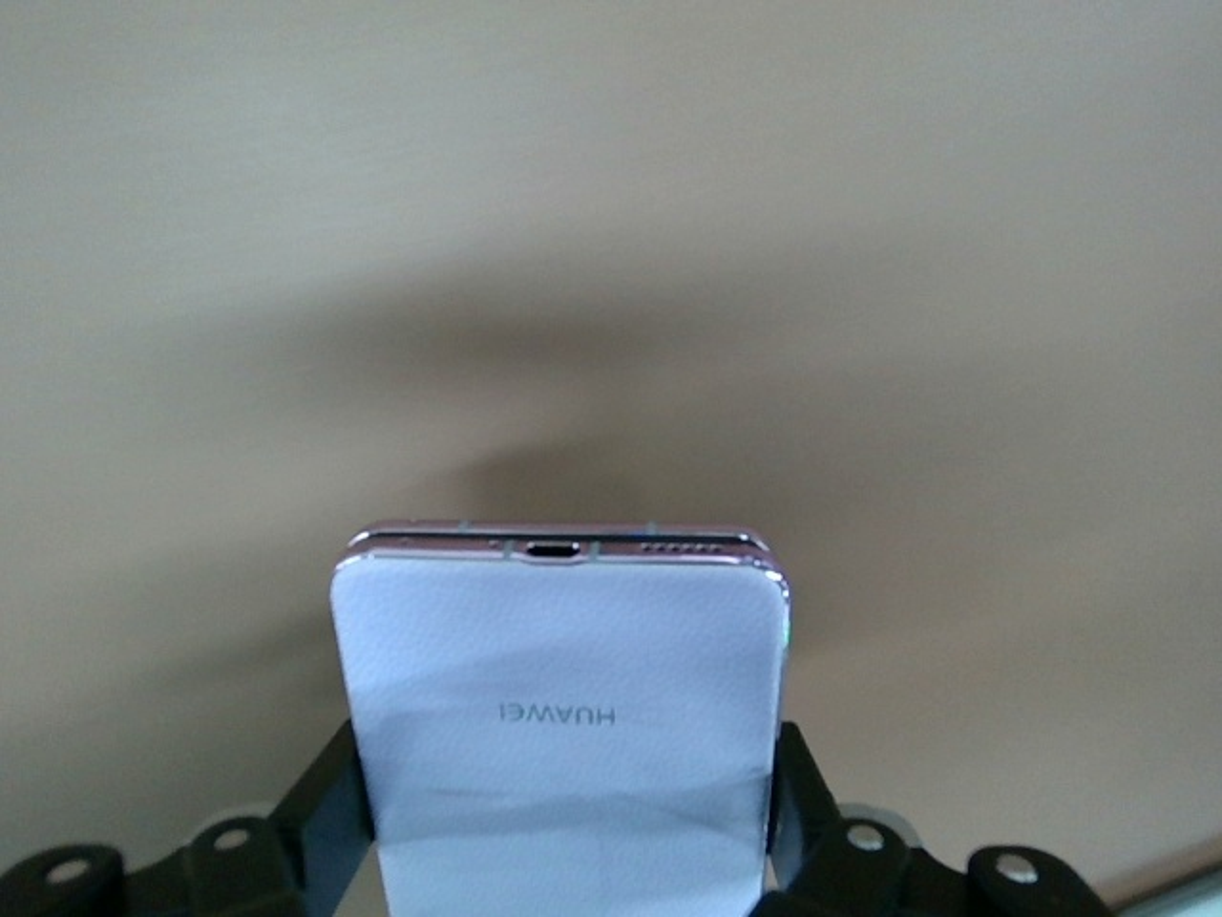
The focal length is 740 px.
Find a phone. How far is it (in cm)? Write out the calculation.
Position in the image: (566, 686)
Endpoints: (352, 719), (779, 719)
Apparent size = 779 − 352 = 427 px
Actual size ≈ 7.2 cm
Distance = focal length × actual size ÷ apparent size = 740 × 7.2 ÷ 427 = 12.5 cm
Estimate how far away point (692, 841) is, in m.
0.133
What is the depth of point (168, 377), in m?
0.175
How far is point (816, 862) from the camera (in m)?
0.103
